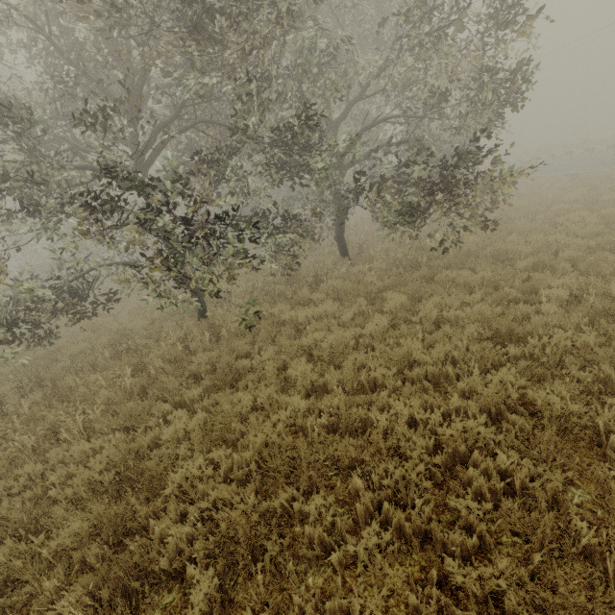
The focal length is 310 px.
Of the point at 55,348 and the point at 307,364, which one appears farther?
the point at 55,348

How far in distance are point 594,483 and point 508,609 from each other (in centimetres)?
182

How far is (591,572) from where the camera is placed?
2.65 metres

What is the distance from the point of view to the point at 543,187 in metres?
18.8

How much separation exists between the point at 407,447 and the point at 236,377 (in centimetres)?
404

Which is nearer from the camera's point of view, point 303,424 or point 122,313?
point 303,424

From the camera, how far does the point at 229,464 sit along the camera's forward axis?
4.49m

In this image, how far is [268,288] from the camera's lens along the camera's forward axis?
12055mm

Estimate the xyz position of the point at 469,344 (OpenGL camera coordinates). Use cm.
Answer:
(303, -69, -576)

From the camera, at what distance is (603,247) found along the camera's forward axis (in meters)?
8.77

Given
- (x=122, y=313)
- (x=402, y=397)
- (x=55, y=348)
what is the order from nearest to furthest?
(x=402, y=397), (x=55, y=348), (x=122, y=313)

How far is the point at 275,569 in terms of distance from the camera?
312 cm

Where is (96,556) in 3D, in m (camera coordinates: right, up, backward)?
(-2.50, -2.96, -3.65)

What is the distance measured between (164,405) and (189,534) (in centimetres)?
299

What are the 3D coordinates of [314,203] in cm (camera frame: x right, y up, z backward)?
(37, 536, -1580)

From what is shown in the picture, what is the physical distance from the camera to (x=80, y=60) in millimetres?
8750

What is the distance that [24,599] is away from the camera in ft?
11.7

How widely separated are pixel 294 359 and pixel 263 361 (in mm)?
924

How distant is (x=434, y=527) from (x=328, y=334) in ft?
14.9

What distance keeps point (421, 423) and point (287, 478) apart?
6.86 feet

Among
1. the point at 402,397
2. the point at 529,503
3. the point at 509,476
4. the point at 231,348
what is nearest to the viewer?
the point at 529,503

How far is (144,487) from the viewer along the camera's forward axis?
4.21 metres
